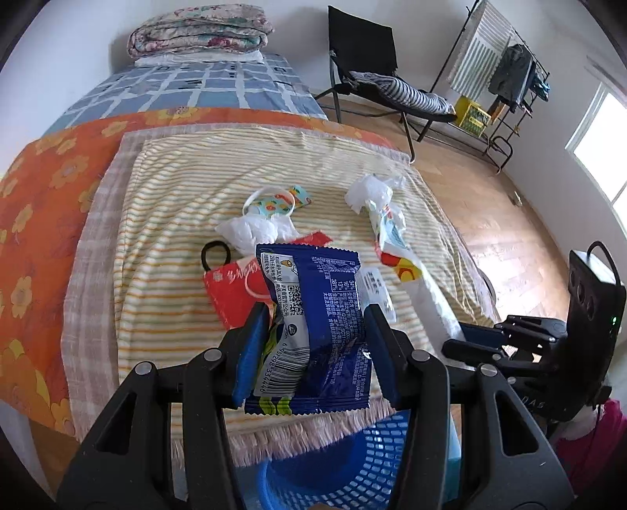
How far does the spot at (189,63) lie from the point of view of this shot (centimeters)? About 79.2 centimeters
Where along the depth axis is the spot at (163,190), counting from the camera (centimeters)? About 28.0 centimeters
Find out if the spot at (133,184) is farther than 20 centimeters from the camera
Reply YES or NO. YES
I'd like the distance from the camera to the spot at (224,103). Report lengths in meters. About 0.561 meters
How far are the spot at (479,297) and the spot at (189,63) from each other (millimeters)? About 1399 millimeters
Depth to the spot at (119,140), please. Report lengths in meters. About 0.333 meters
